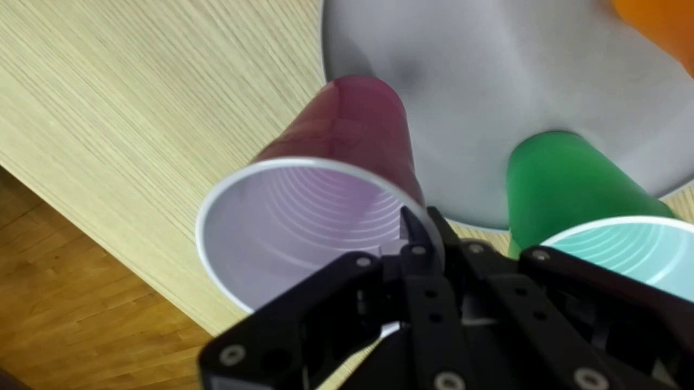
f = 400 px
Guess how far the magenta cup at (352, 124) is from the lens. 0.159 m
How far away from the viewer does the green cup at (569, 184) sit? 0.197 m
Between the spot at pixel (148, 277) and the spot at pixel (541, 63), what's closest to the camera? the spot at pixel (541, 63)
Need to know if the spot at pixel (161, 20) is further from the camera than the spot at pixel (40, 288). no
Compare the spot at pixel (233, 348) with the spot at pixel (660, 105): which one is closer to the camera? the spot at pixel (233, 348)
